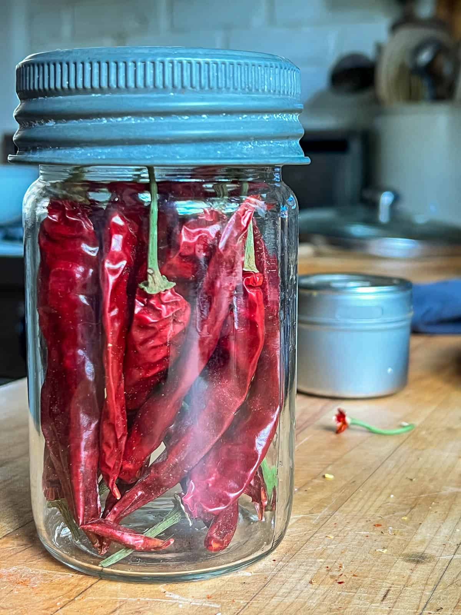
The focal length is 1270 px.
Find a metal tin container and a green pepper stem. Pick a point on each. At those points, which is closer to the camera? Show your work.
Metal tin container: at (353, 335), depth ≈ 53.4 cm
Green pepper stem: at (153, 255), depth ≈ 33.8 cm
Depths: 33.8 < 53.4
Closer to the camera: green pepper stem
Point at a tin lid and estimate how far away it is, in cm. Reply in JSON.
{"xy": [157, 108], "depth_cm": 32.2}
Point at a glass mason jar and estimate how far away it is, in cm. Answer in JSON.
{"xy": [156, 350], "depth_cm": 34.3}
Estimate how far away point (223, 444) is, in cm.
35.4
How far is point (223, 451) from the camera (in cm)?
35.4
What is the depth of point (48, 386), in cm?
35.5
